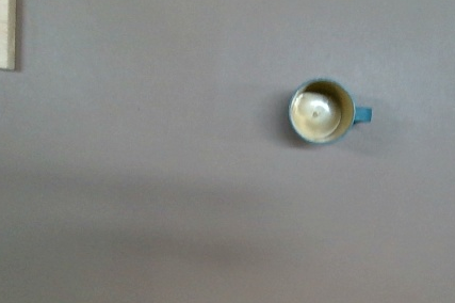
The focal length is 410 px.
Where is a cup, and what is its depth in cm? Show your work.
Position in the image: (324, 111)
Opposite edges: (293, 127), (349, 95)
Span in the image = √((349 − 293)² + (127 − 95)²) = 64 px
True span ≈ 9.2 cm
Distance from the camera = focal length × true span / span in the image = 410 × 9.2 / 64 = 58.9 cm
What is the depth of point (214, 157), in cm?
62.0
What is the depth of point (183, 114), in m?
0.61
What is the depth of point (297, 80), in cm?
59.9
